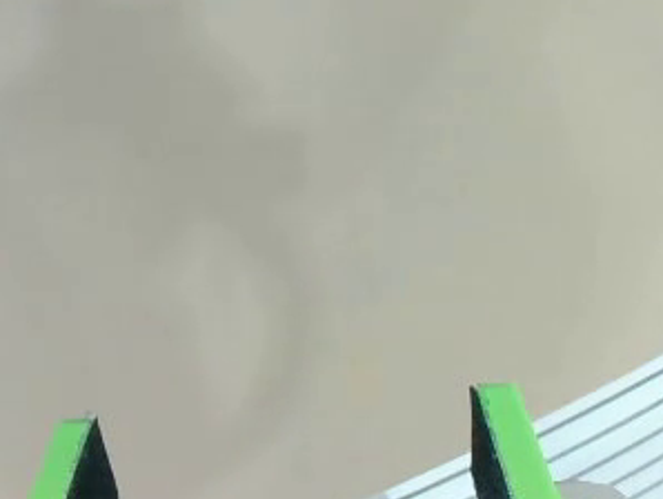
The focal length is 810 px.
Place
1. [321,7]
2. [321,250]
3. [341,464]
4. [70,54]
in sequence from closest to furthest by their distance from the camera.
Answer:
[70,54] → [321,7] → [321,250] → [341,464]

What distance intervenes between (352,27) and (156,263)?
5.71 inches

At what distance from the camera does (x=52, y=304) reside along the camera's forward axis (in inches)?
14.58

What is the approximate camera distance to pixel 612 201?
434 millimetres

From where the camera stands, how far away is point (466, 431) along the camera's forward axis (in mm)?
452

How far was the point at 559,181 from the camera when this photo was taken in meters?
0.422

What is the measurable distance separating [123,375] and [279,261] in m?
0.096

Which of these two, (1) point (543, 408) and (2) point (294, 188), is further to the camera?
(1) point (543, 408)

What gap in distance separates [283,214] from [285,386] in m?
0.092

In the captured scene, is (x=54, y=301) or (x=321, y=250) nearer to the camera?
(x=54, y=301)

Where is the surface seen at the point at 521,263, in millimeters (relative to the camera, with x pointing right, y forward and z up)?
(103, 430, -8)

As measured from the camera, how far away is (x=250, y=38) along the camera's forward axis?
14.13 inches

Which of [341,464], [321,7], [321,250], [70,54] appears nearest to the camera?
[70,54]

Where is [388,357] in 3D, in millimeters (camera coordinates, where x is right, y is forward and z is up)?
(30, 425, -57)

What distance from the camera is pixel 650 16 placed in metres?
0.408

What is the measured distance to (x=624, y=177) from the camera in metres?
0.432

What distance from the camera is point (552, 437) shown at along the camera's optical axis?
2.093 feet

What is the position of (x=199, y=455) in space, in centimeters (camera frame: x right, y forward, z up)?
(-6.9, 41.4, -10.9)

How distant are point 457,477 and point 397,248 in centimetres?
29.7

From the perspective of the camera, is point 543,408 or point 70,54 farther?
point 543,408

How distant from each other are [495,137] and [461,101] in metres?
0.027

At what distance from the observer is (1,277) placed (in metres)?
0.360

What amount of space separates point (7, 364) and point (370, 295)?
0.185 m
